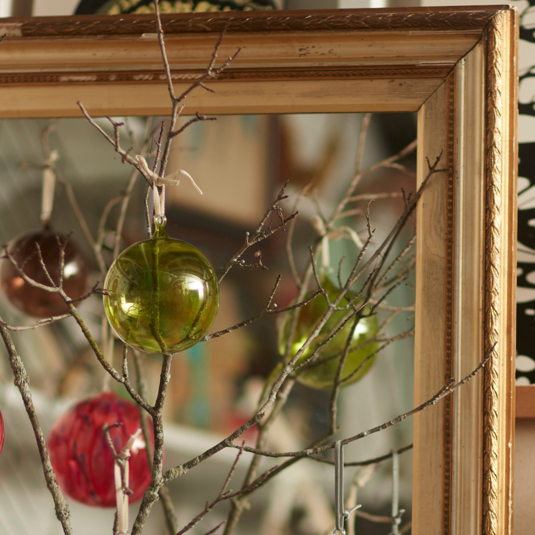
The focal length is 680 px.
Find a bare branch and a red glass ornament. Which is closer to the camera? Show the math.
Bare branch: at (379, 428), depth ≈ 44.5 cm
Red glass ornament: at (95, 451), depth ≈ 55.4 cm
Compare the depths: 44.5 < 55.4
Closer: bare branch
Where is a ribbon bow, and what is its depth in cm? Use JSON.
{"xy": [161, 183], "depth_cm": 42.9}
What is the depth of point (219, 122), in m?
0.577
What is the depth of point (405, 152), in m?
0.564
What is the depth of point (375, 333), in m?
0.563
